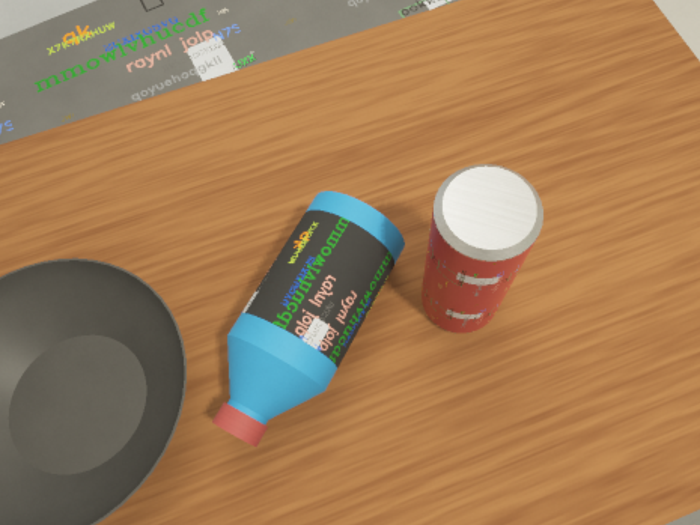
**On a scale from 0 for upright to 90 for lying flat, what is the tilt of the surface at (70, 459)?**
90°

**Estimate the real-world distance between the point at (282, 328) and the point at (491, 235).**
130 millimeters

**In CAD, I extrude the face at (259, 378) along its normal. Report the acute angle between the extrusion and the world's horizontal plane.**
55°

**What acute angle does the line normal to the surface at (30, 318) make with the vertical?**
42°

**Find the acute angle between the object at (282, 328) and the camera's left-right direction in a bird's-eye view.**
61°

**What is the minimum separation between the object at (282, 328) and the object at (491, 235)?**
19 millimeters

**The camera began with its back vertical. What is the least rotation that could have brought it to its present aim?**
67°

